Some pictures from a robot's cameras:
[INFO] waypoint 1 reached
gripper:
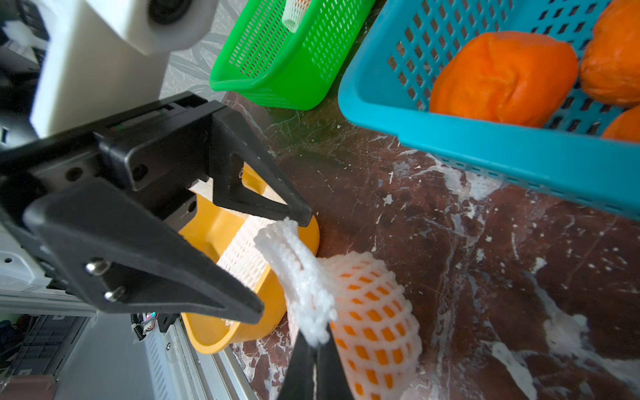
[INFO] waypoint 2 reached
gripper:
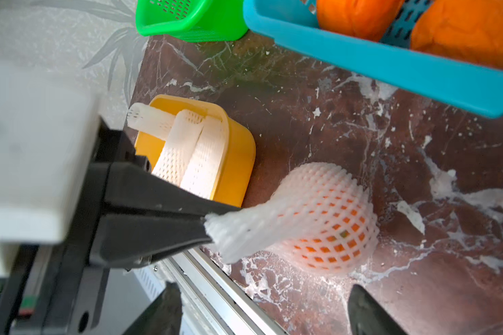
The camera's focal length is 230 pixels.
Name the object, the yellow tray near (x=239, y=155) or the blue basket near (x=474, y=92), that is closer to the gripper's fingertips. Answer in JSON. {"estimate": "blue basket"}
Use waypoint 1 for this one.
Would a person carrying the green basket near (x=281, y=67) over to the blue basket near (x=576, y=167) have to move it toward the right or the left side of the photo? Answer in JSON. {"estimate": "right"}
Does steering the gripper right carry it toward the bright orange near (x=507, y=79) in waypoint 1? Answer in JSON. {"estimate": true}
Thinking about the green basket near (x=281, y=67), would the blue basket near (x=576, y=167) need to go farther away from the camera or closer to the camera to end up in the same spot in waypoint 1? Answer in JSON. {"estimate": "farther"}
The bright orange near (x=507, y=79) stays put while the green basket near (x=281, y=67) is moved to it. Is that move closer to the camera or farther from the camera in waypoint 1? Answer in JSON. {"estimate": "closer"}
